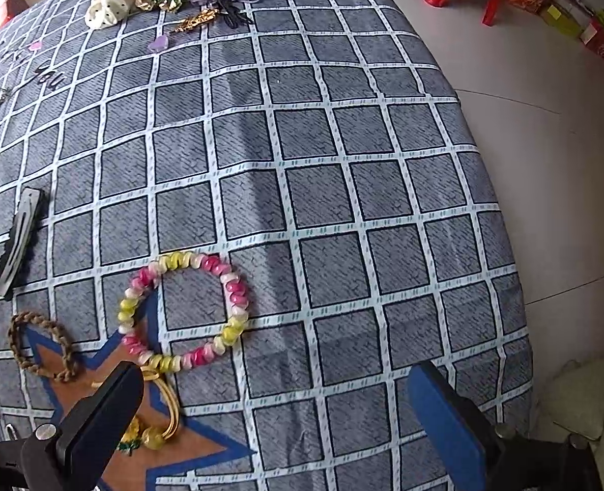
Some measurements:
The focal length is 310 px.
Could you estimate how far the spot at <41, 174> is from the camera in inches? Tell me briefly. Answer: Roughly 6.5 in.
Checking: how far is the spot at <208, 467> from my camera right now in inches? Answer in a sentence. Answer: It's roughly 5.3 in from the lens.
What's the z-distance of the spot at <498, 349> from the camera in inches? Answer in a sentence. Answer: That's 6.3 in.
what is distance of the spot at <429, 358> to the camera
In inches, please. Tell me briefly. Answer: 6.3 in.
How far from the spot at <41, 174> is the spot at <530, 178> in inches? Answer in a sentence. Answer: That's roughly 44.8 in.
Of the spot at <530, 178> and the spot at <176, 64>, is the latter farther from the camera? (Y/N) Answer: N
Next, the distance between the spot at <498, 349> and the spot at <208, 467>. In inches, please. Tell me briefly. Answer: Around 7.4 in.
